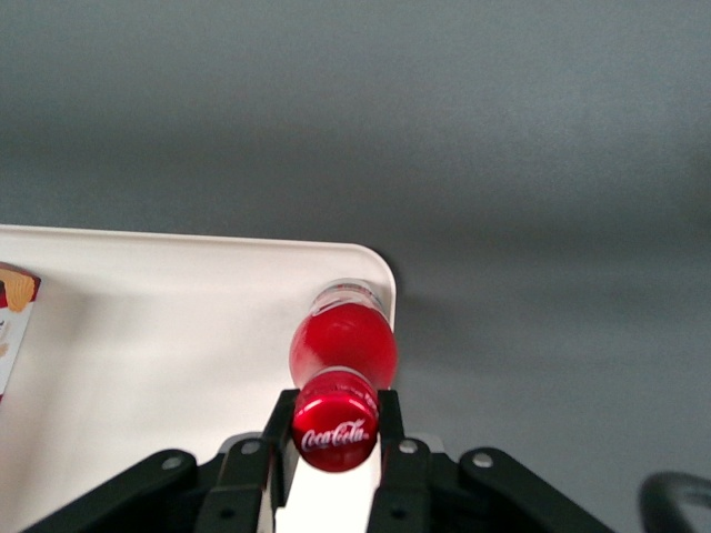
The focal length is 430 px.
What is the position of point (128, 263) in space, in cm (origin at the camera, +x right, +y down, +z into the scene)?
(-16.6, -0.2, 30.4)

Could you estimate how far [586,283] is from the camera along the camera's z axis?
0.325 meters

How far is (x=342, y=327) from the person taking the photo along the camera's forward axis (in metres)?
0.185

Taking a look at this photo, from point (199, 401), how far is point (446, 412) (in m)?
0.180

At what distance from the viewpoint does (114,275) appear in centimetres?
30.4

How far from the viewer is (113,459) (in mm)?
301

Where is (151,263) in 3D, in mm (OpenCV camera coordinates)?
(-149, -2, 305)

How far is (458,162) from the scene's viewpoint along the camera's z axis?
32.0 cm

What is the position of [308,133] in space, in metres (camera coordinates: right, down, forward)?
(-0.038, -0.098, 0.315)

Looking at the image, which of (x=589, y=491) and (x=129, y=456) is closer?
(x=129, y=456)

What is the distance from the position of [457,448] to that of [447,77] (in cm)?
27.7

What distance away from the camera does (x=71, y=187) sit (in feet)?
1.012

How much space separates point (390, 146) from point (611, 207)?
0.176 meters

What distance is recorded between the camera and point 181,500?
97mm

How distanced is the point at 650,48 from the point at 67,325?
0.481m

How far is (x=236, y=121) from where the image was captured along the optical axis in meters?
0.313

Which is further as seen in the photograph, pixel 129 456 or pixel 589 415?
pixel 589 415

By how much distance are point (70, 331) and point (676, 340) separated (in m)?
0.450

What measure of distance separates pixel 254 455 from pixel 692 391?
0.360 m

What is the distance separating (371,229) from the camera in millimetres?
318
